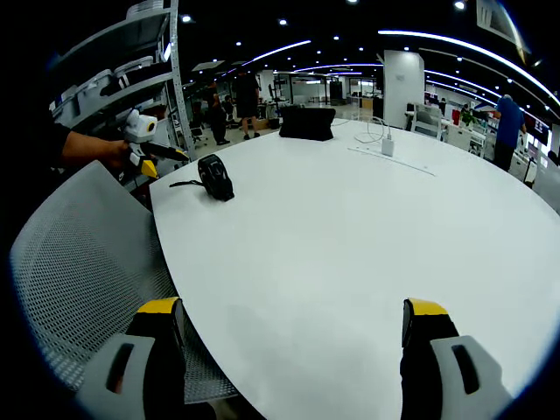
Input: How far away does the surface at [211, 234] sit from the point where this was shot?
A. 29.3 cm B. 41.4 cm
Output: A. 29.3 cm
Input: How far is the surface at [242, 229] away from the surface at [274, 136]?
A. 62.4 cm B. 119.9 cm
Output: A. 62.4 cm
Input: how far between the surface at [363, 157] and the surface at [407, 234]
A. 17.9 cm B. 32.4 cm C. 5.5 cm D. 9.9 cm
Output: B. 32.4 cm
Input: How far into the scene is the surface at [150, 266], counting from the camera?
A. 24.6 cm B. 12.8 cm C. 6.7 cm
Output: A. 24.6 cm
